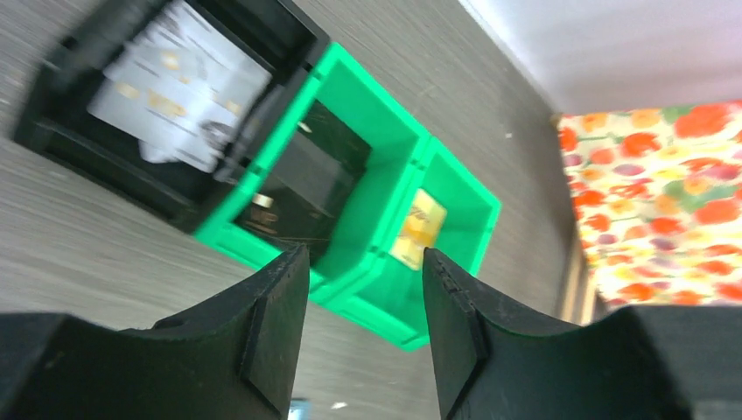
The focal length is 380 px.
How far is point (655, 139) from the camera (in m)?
0.414
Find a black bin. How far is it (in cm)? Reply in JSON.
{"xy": [52, 132], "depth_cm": 22.2}
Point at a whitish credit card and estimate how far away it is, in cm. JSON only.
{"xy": [179, 84], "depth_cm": 28.9}
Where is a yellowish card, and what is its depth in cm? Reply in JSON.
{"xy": [418, 229], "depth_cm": 42.6}
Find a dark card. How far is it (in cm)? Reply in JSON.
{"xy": [303, 183], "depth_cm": 34.3}
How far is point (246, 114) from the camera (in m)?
0.316
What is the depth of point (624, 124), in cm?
42.7
